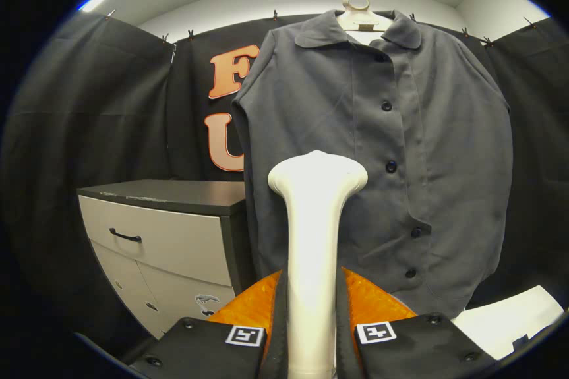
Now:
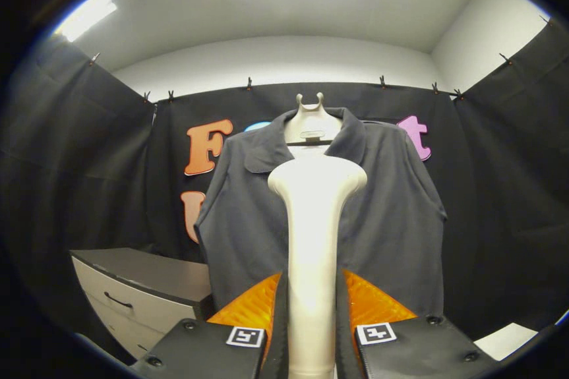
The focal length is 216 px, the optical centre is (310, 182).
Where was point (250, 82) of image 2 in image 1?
[275, 13]
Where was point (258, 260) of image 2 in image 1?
[315, 133]
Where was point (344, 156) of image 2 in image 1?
[401, 39]
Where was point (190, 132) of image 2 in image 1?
[214, 59]
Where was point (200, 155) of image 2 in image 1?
[225, 78]
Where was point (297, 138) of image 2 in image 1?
[349, 25]
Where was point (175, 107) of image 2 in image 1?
[195, 43]
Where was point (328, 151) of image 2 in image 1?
[384, 35]
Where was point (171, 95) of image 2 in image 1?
[191, 33]
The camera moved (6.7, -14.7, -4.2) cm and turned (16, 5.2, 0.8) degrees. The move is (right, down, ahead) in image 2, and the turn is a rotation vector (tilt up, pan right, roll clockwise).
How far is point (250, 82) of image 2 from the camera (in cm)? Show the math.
Match in image 1: (275, 13)
Lens distortion: too large to triangulate
Estimated depth ~ 117.9 cm
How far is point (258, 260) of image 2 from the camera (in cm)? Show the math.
Match in image 1: (315, 133)
Lens distortion: too large to triangulate
Estimated depth ~ 35.2 cm
